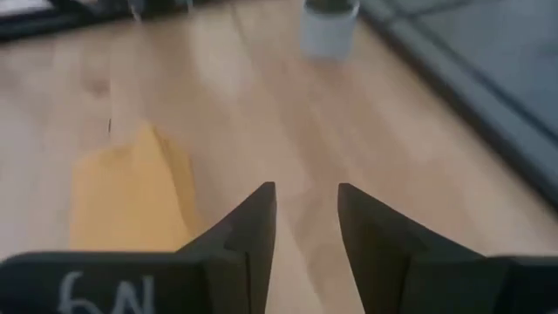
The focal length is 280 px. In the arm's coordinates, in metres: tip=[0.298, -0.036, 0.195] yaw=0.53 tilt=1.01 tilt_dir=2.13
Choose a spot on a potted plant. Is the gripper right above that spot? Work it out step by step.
Potted plant: pixel (328, 22)
Where the gripper would land: (300, 305)
Offset right in the image ≈ 0.054 m
Offset up in the image ≈ 0.385 m
Image right, in the arm's axes = (cos(yaw), sin(yaw)) = (cos(0.53), sin(0.53)) = (0.863, 0.506)
Image up, in the arm's axes = (-sin(yaw), cos(yaw)) = (-0.506, 0.863)
Move = offset right * image right + offset up * image up = 0.054 * (0.863, 0.506) + 0.385 * (-0.506, 0.863) = (-0.148, 0.360) m
Target = tip + move = (0.298, -0.036) + (-0.148, 0.360) = (0.150, 0.324) m
Distance to move = sqrt((-0.148)^2 + 0.360^2) = 0.389 m
Lined up (within 0.02 m)? 0.389 >= 0.02, so no
